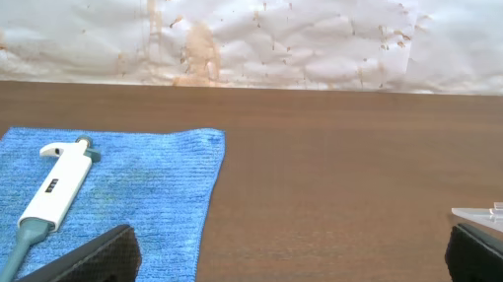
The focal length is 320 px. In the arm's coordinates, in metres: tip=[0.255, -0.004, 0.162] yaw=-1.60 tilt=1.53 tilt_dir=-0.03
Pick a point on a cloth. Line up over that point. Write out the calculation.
Cloth: pixel (146, 189)
Spot straight below the gripper: below the image
Gap right in the image ≈ -0.159 m
Gap up in the image ≈ 0.201 m
Image right, in the arm's axes = (cos(yaw), sin(yaw)) = (cos(-1.60), sin(-1.60)) = (-0.029, -1.000)
Image up, in the arm's axes = (-sin(yaw), cos(yaw)) = (1.000, -0.029)
Move = gap right × image right + gap up × image up = -0.159 × (-0.029, -1.000) + 0.201 × (1.000, -0.029) = (0.206, 0.153) m
Goal = tip + move = (0.255, -0.004) + (0.206, 0.153) = (0.461, 0.149) m
Length of the move = √(0.206² + 0.153²) = 0.257 m
Lined up before the move (within 0.02 m)? 0.257 ≥ 0.02, so no
